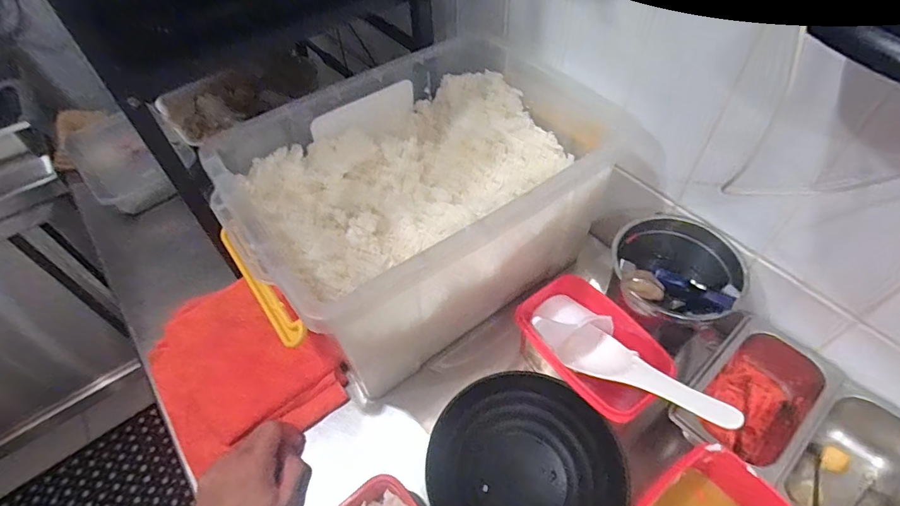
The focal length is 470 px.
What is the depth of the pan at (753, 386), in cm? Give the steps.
Opposite edges: (767, 322), (691, 441)
Physical size ≈ 15.0 cm
Size in pixels = sqrt((767 - 691)^2 + (441 - 322)^2) = 141 px
Depth = focal length * physical size / size in pixels = 470 * 15.0 / 141 = 50.0 cm
